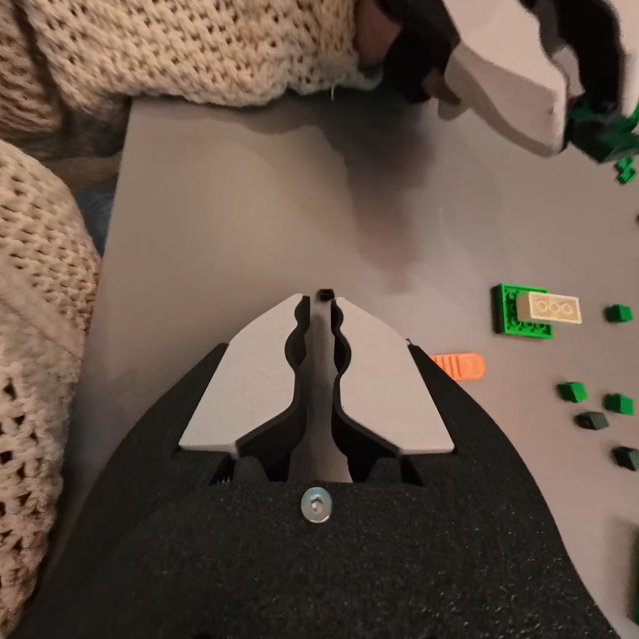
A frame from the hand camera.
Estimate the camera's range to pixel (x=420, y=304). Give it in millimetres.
166mm
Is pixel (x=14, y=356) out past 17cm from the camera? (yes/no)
no
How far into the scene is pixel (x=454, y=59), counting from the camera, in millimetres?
102mm
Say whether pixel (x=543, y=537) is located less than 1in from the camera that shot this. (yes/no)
no
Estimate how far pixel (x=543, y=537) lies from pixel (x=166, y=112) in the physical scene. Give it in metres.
0.255m
